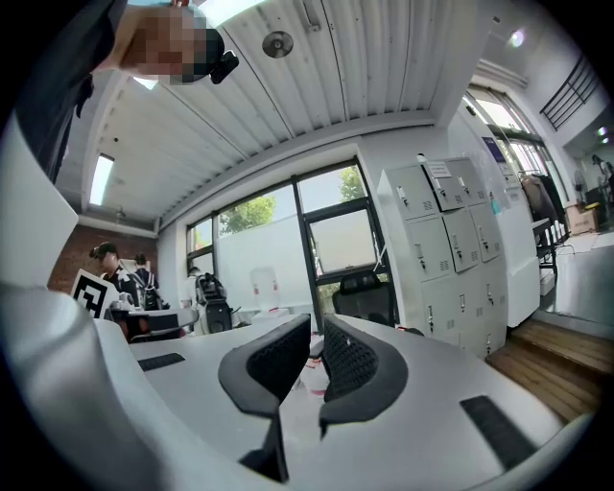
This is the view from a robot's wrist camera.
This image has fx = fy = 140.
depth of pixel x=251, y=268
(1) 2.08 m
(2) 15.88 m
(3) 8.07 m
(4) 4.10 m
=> 1
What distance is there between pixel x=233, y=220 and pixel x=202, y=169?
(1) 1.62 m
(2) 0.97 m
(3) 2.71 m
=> 2
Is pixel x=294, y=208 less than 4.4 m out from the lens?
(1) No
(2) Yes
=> 2
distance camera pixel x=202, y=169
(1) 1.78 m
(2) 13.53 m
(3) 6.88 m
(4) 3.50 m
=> 1
